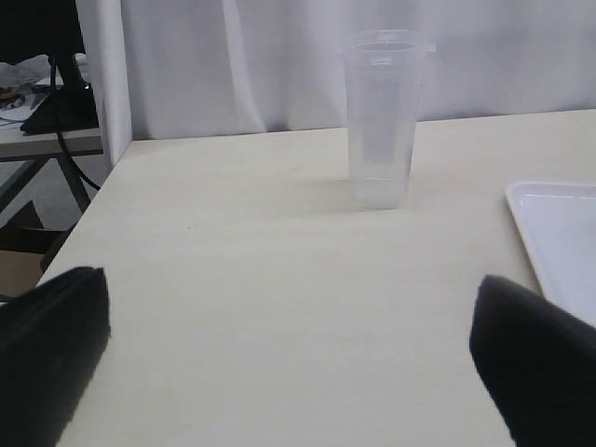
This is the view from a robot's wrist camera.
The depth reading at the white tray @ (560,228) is 0.439 m.
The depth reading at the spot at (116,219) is 0.504 m.
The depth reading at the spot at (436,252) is 0.422 m.
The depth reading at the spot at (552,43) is 0.637 m.
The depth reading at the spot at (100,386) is 0.323 m.
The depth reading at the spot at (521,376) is 0.086 m.
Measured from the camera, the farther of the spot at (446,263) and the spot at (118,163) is the spot at (118,163).
